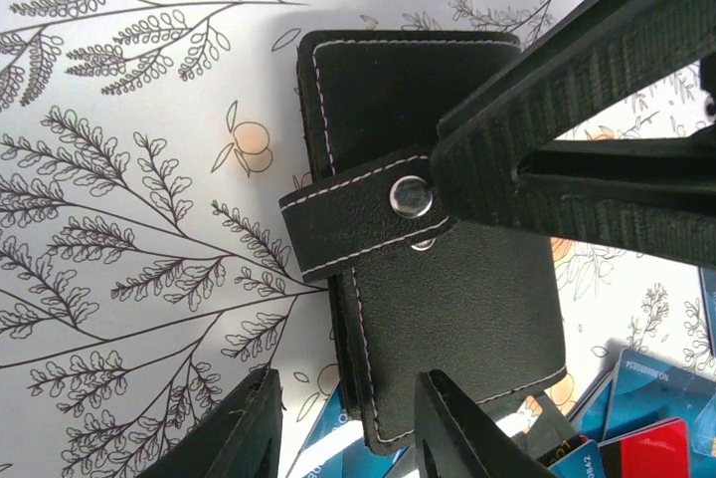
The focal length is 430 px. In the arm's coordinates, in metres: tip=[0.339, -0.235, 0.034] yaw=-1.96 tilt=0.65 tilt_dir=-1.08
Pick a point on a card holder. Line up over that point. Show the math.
Card holder: at (447, 306)
Spot straight below the gripper: (310, 367)
Offset right in the picture ≈ 0.032 m
Offset up in the picture ≈ 0.016 m
Picture right, in the arm's axes = (cos(yaw), sin(yaw)) = (cos(-1.96), sin(-1.96)) = (-0.379, -0.925)
Picture up, in the arm's axes = (-sin(yaw), cos(yaw)) = (0.925, -0.379)
Move = offset right × picture right + offset up × picture up = 0.032 × (-0.379, -0.925) + 0.016 × (0.925, -0.379) = (0.003, -0.036) m
Goal = tip + move = (0.339, -0.235) + (0.003, -0.036) = (0.342, -0.271) m
Length of the move = √(0.003² + (-0.036)²) = 0.036 m
Lined up already (within 0.02 m)? 0.036 ≥ 0.02, so no
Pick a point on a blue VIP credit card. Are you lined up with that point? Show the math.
Blue VIP credit card: at (660, 392)
Spot straight below the gripper: (310, 367)
Offset right in the picture ≈ 0.148 m
Offset up in the picture ≈ -0.027 m
Picture right, in the arm's axes = (cos(yaw), sin(yaw)) = (cos(-1.96), sin(-1.96)) = (-0.379, -0.925)
Picture up, in the arm's axes = (-sin(yaw), cos(yaw)) = (0.925, -0.379)
Move = offset right × picture right + offset up × picture up = 0.148 × (-0.379, -0.925) + (-0.027) × (0.925, -0.379) = (-0.081, -0.127) m
Goal = tip + move = (0.339, -0.235) + (-0.081, -0.127) = (0.258, -0.362) m
Length of the move = √((-0.081)² + (-0.127)²) = 0.151 m
Lined up (within 0.02 m)? 0.151 ≥ 0.02, so no
